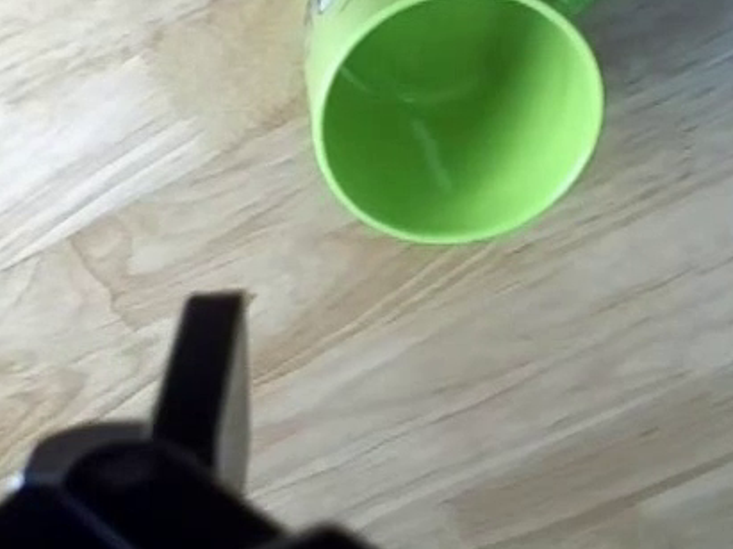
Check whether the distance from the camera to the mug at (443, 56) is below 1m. Yes
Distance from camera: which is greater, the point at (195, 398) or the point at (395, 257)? point at (395, 257)
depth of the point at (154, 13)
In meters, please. 0.451
